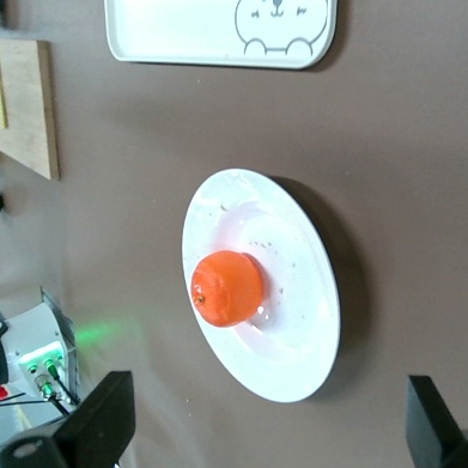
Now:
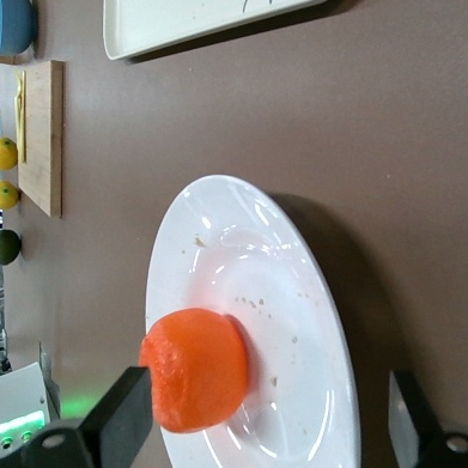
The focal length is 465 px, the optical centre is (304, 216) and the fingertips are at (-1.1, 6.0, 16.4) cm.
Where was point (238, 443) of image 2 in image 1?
[257, 330]
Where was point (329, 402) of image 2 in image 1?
[319, 298]
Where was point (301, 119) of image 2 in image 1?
[290, 132]
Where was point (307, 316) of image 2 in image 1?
[302, 251]
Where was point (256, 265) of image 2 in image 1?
[265, 221]
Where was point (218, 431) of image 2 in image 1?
[243, 324]
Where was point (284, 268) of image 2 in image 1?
[285, 224]
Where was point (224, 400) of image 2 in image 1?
[251, 304]
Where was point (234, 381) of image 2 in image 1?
[255, 292]
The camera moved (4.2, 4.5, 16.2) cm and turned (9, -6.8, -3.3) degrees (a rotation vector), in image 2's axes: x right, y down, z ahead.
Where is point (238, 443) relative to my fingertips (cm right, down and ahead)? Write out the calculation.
Same point in image 1: (257, 330)
Lens distortion: small
With the camera's turn undone = (257, 330) rotated by (-9, 6.8, 3.3) degrees = (302, 409)
Shift in x = 302 - 238 = 64 px
Pixels from centre = 302 - 304 = -2 px
Depth = (focal length * move right - pixels from centre * move ahead) / shift = (465 * 4.2 - (-2) * 16.2) / 64 = (1953 - (-32.4)) / 64 = 1985.4 / 64 = 31.0 cm
Right of the camera = (x - centre x) * depth / focal length = (238 - 304) * 31.0 / 465 = -4.4 cm
Down from the camera = (y - centre y) * depth / focal length = (443 - 216) * 31.0 / 465 = 15.1 cm
Offset = (right, down, depth) - fingertips = (-4.4, 15.1, 31.0) - (-1.1, 6.0, 16.4) = (-3.3, 9.1, 14.6) cm
Between the fingers? no
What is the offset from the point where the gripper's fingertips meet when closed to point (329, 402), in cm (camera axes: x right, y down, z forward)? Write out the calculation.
Same point in image 1: (319, 298)
Lens distortion: small
With the camera's turn undone = (319, 298) rotated by (-9, 6.8, 3.3) degrees = (369, 380)
Shift in x = 369 - 329 = 40 px
Pixels from centre = 369 - 304 = 65 px
Depth = (focal length * move right - pixels from centre * move ahead) / shift = (465 * 4.2 - 65 * 16.2) / 40 = (1953 - 1053) / 40 = 900 / 40 = 22.5 cm
Right of the camera = (x - centre x) * depth / focal length = (329 - 304) * 22.5 / 465 = 1.2 cm
Down from the camera = (y - centre y) * depth / focal length = (402 - 216) * 22.5 / 465 = 9.0 cm
Offset = (right, down, depth) - fingertips = (1.2, 9.0, 22.5) - (-1.1, 6.0, 16.4) = (2.3, 3.0, 6.1) cm
Between the fingers? no
